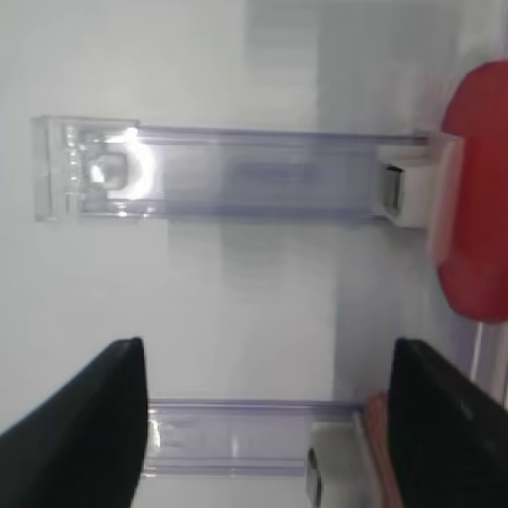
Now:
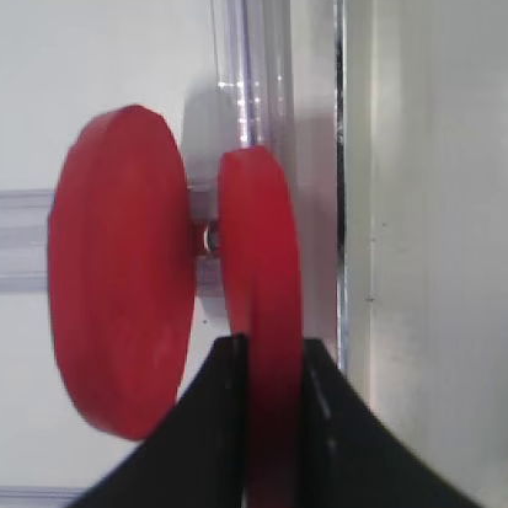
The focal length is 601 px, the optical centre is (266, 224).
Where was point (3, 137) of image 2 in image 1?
[290, 83]
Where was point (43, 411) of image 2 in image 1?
[272, 328]
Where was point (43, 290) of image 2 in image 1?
[295, 220]
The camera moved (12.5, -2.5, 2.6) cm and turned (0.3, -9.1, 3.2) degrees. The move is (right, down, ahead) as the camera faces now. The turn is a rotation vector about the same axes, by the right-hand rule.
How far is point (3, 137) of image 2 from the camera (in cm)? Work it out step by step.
Match in image 1: (290, 83)
Lens distortion: small
Corrected for the turn = (290, 83) rotated by (-0.3, 9.1, -3.2) degrees = (379, 80)
Parallax in x = 379 - 3 = 376 px
Pixels from centre = 379 - 266 = 113 px
Depth = (focal length * move right - pixels from centre * move ahead) / parallax = (601 * 12.5 - 113 * 2.6) / 376 = (7512.5 - 293.8) / 376 = 7218.7 / 376 = 19.2 cm
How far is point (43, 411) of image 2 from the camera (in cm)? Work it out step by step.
Match in image 1: (272, 328)
Lens distortion: small
Corrected for the turn = (272, 328) rotated by (-0.3, 9.1, -3.2) degrees = (374, 330)
Parallax in x = 374 - 43 = 331 px
Pixels from centre = 374 - 266 = 108 px
Depth = (focal length * move right - pixels from centre * move ahead) / parallax = (601 * 12.5 - 108 * 2.6) / 331 = (7512.5 - 280.8) / 331 = 7231.7 / 331 = 21.8 cm
